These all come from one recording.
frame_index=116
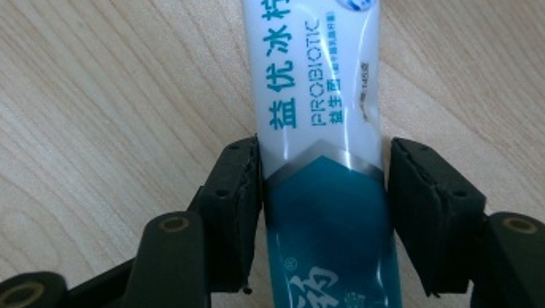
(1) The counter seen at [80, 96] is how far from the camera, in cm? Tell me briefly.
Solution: About 11.4 cm.
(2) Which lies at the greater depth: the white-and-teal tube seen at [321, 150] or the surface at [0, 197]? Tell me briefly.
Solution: The surface at [0, 197] is farther.
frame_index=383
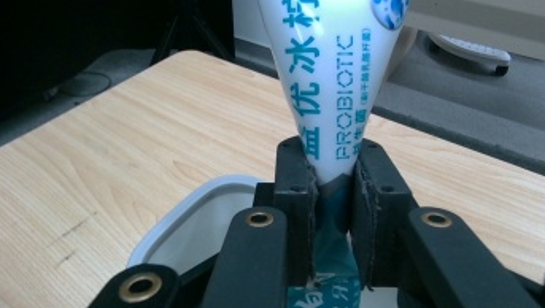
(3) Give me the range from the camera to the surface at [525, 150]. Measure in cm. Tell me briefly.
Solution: It's roughly 118.5 cm from the lens.
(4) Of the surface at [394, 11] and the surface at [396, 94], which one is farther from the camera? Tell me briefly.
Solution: The surface at [396, 94] lies farther out.
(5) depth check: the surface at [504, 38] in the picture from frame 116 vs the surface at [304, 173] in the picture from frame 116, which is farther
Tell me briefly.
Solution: The surface at [504, 38] in the picture from frame 116 lies farther out.
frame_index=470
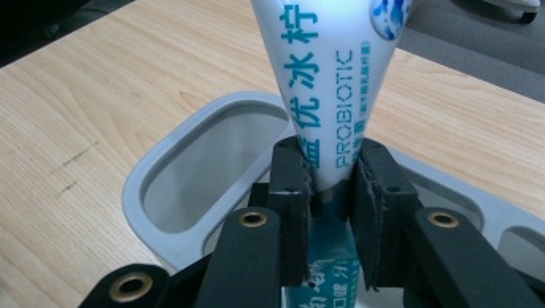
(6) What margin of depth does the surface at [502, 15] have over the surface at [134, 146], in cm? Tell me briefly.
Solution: 118.4 cm.
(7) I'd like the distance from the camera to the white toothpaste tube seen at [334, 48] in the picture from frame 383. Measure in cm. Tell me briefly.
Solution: Around 7.1 cm.
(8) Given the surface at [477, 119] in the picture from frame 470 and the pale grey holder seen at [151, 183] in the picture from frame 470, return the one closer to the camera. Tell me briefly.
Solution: I'd say the pale grey holder seen at [151, 183] in the picture from frame 470.
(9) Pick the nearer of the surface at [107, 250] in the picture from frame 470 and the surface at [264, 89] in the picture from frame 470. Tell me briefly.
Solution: That's the surface at [107, 250] in the picture from frame 470.
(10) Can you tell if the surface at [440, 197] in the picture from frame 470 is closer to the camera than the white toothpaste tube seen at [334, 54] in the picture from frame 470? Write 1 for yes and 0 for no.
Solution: 0
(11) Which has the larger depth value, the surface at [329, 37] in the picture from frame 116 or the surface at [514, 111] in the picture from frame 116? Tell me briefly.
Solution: That's the surface at [514, 111] in the picture from frame 116.
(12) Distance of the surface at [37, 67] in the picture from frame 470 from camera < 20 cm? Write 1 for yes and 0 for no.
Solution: 0
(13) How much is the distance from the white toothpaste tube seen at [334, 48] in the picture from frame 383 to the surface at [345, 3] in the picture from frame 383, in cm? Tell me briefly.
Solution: My estimate is 0.9 cm.
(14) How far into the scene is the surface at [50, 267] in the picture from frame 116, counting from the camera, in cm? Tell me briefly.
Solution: Maybe 11.8 cm.
